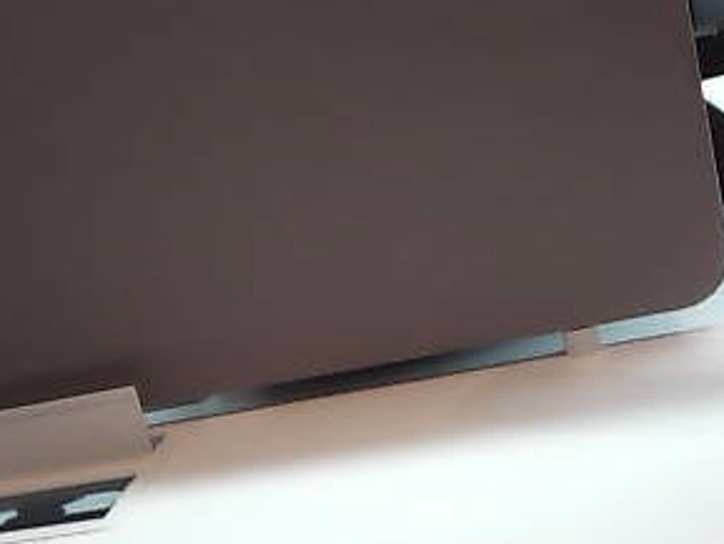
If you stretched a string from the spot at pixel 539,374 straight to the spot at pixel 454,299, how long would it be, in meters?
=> Approx. 0.077m.
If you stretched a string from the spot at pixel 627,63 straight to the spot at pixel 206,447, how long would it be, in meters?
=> Approx. 0.382m.
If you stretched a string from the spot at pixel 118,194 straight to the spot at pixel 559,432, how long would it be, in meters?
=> Approx. 0.351m.
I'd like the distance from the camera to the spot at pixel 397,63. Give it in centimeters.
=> Approx. 73.7cm.
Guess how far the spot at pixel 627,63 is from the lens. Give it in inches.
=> Approx. 27.8in.
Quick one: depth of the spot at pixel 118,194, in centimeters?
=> Approx. 81.0cm.
